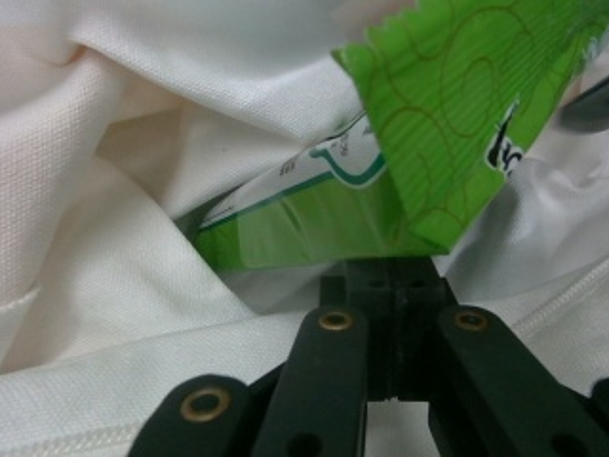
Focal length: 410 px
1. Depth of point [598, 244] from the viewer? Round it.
Looks like 15 cm.
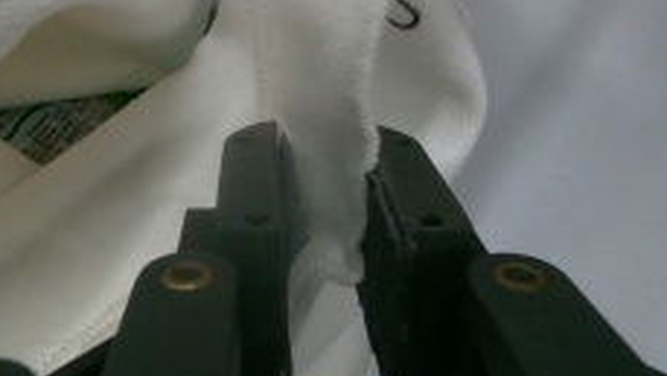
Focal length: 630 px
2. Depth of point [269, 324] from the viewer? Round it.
Looks like 8 cm.
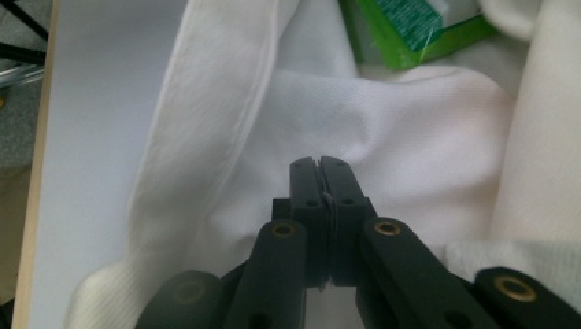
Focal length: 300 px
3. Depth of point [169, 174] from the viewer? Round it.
Looks like 9 cm.
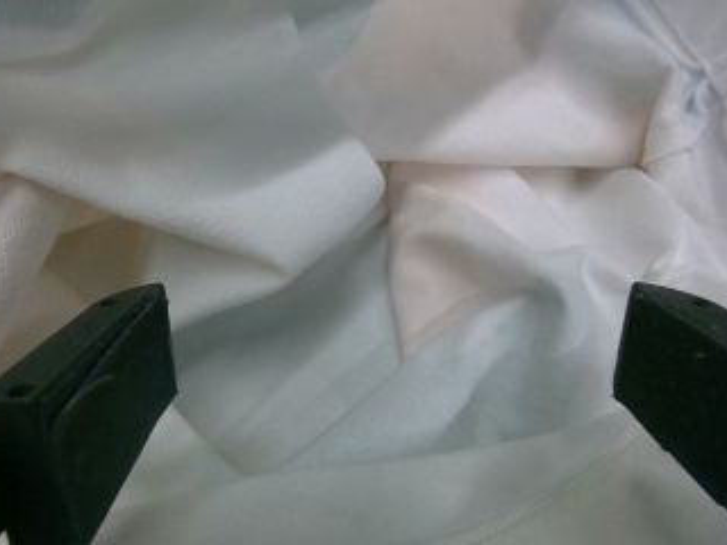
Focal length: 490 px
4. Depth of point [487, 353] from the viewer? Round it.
Looks like 15 cm.
